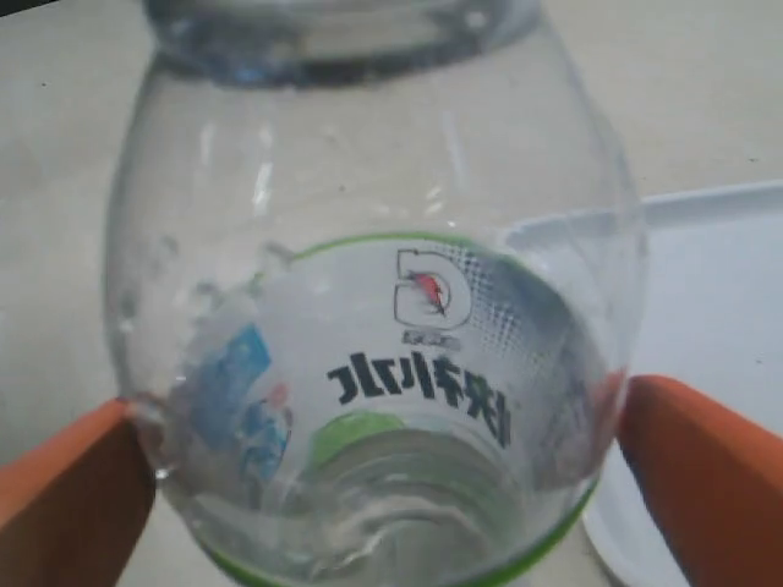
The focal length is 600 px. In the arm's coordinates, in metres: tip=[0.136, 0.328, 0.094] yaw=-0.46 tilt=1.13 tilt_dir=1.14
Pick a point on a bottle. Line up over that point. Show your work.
Bottle: pixel (346, 210)
Spot straight below the gripper: below the picture
Error right in the picture ≈ -0.032 m
Error up in the picture ≈ 0.215 m
Picture right, in the arm's axes = (cos(yaw), sin(yaw)) = (cos(-0.46), sin(-0.46)) = (0.896, -0.444)
Picture up, in the arm's axes = (-sin(yaw), cos(yaw)) = (0.444, 0.896)
Move = error right * picture right + error up * picture up = -0.032 * (0.896, -0.444) + 0.215 * (0.444, 0.896) = (0.067, 0.207) m
New position = tip + move = (0.136, 0.328) + (0.067, 0.207) = (0.203, 0.535) m
Length of the move = sqrt(0.067^2 + 0.207^2) = 0.218 m
Already lined up (within 0.02 m)? 0.218 >= 0.02, so no
